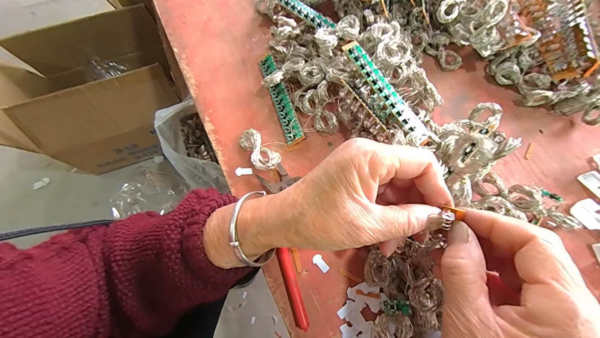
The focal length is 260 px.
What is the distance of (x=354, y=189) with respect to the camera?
15.3 cm

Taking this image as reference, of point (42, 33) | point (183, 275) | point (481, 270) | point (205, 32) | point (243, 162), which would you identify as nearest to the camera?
point (481, 270)

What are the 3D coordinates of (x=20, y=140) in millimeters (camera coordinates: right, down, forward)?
(-701, -72, 642)

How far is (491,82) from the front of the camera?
1.040 ft

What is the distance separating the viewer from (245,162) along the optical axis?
0.910 ft

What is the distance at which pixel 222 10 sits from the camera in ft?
1.196

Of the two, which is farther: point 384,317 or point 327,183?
point 384,317

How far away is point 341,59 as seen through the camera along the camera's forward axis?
0.288 metres

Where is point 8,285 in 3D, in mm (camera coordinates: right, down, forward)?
(-187, 75, 164)

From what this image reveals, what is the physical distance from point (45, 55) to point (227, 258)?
3.095 ft

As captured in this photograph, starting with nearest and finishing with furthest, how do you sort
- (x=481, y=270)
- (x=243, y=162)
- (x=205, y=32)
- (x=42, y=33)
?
1. (x=481, y=270)
2. (x=243, y=162)
3. (x=205, y=32)
4. (x=42, y=33)

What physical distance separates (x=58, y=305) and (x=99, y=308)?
0.102 feet

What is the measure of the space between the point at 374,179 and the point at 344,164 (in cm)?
2.0

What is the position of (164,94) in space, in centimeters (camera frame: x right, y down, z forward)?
(-36.7, -20.1, 69.4)

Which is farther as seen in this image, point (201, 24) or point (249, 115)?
point (201, 24)

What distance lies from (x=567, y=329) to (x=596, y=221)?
22.7 centimetres

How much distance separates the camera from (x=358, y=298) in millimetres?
228

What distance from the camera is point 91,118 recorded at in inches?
26.41

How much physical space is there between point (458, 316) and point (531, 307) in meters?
0.033

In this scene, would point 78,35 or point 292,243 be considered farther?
point 78,35

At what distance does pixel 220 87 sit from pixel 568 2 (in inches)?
17.16

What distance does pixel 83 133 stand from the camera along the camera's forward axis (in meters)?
0.683

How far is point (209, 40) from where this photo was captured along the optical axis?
0.344 m
